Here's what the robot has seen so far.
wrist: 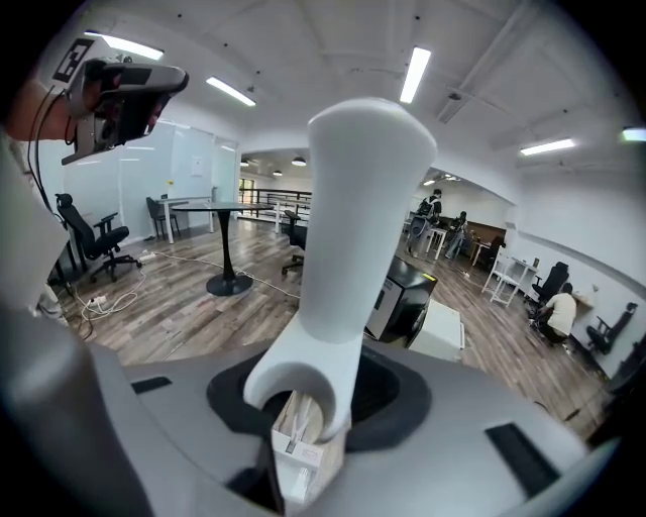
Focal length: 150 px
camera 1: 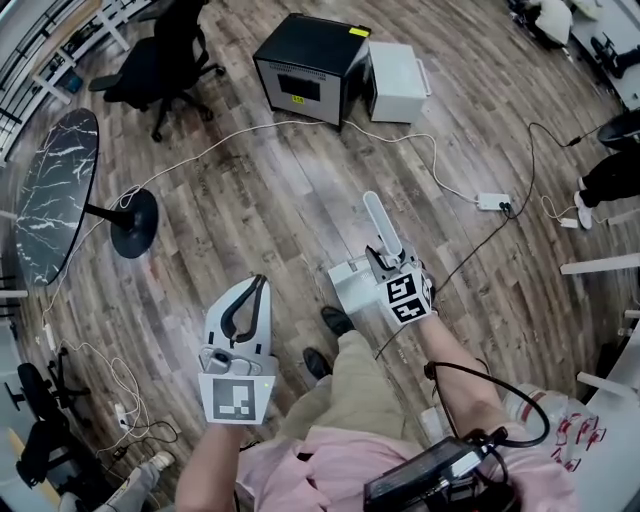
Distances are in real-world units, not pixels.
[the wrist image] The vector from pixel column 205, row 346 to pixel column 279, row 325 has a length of 0.46 m.
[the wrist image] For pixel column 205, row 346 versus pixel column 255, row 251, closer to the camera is pixel column 205, row 346.
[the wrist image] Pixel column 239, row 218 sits 4.21 m from the camera.
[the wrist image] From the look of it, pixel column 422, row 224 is 2.71 m from the camera.
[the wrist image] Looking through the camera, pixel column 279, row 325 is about 0.94 m away.
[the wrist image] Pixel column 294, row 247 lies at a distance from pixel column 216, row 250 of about 1.15 m.
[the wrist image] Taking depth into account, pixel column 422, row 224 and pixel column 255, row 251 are 3.08 m apart.
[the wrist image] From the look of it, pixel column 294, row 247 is 2.40 m from the camera.
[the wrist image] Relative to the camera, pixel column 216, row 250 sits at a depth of 1.88 m.
